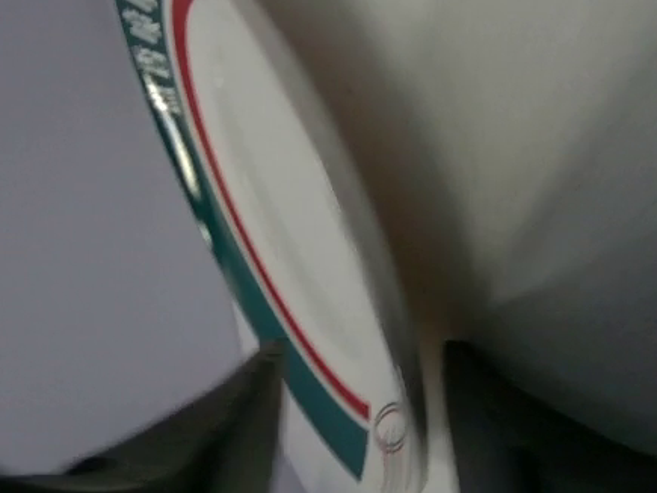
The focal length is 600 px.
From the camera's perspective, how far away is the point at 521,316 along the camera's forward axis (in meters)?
0.11

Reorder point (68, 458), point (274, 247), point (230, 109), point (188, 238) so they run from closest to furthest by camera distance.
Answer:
point (230, 109)
point (274, 247)
point (188, 238)
point (68, 458)

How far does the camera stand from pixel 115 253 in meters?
0.39

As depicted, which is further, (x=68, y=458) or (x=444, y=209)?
(x=68, y=458)

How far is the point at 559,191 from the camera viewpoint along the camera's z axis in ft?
0.29

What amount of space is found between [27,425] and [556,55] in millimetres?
554

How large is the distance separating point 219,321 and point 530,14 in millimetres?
487

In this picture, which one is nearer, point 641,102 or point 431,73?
point 641,102

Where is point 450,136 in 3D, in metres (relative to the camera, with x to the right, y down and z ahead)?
(0.022, -0.020, 0.108)

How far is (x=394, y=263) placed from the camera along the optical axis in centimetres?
15.6

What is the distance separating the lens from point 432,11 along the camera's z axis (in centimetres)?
9.7

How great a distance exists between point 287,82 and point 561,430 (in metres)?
0.09

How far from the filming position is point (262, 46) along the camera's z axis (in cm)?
12.6

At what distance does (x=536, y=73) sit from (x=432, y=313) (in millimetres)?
79

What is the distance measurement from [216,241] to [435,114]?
18.8 centimetres

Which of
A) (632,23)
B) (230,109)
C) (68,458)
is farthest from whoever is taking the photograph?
(68,458)

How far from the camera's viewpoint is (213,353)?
57.3 centimetres

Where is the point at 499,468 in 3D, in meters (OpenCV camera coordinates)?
(0.026, 0.034, 0.088)

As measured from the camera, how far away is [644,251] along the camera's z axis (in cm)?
7.8

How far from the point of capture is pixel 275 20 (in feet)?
0.51

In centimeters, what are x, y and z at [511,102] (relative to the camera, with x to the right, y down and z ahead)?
(2.8, -2.2, 8.9)

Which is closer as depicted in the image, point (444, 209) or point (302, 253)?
point (444, 209)

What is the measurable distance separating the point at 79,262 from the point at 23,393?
0.528ft
